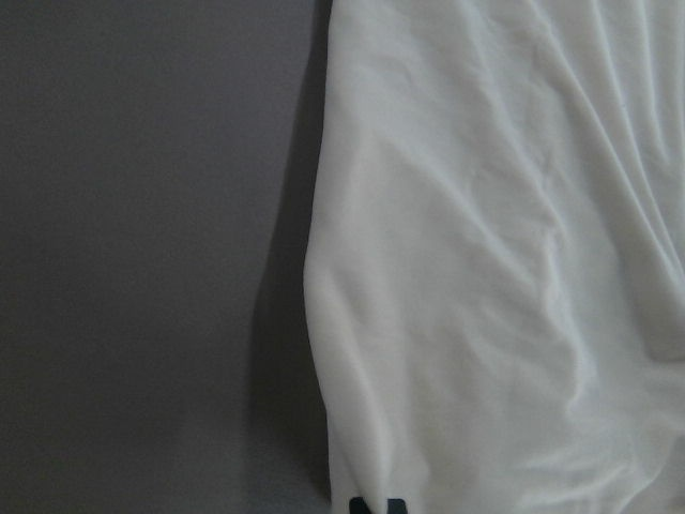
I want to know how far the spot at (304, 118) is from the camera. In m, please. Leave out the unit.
0.177
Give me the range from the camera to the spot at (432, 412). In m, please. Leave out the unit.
0.180
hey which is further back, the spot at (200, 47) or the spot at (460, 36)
spot at (460, 36)
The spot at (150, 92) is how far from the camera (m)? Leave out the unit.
0.158
